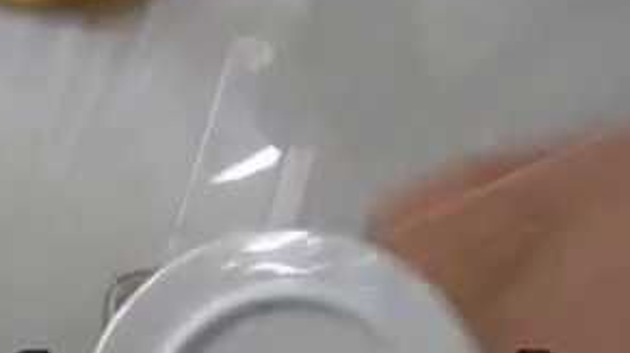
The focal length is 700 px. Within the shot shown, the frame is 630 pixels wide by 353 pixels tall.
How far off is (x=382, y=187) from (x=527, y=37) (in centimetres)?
6.1

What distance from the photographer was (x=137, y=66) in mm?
187

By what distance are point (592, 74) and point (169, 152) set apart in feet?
0.39

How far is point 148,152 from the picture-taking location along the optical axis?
18.3 centimetres

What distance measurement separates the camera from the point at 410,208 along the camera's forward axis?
6.77 inches

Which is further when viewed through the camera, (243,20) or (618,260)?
(243,20)

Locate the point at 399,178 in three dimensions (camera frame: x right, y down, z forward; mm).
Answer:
(22, 1, 194)

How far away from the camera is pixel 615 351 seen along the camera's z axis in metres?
0.16

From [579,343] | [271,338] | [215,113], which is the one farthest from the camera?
[215,113]

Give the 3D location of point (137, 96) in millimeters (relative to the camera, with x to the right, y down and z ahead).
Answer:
(-47, -21, 186)

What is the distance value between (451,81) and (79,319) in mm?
119

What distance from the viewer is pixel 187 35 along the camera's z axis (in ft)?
0.63

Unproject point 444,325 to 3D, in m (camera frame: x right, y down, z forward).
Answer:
(0.014, 0.016, 0.077)

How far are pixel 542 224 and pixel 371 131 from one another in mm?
51

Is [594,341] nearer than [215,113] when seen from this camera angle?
Yes

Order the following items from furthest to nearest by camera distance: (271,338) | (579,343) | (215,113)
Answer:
1. (215,113)
2. (579,343)
3. (271,338)

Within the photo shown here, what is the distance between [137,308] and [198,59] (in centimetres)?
12.8

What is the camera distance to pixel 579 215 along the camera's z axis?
17.3cm

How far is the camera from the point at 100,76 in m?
0.18

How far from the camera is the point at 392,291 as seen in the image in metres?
0.08

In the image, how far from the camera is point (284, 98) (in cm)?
19.3

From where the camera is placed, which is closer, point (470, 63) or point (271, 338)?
point (271, 338)

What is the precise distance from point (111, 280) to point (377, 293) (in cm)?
11.4
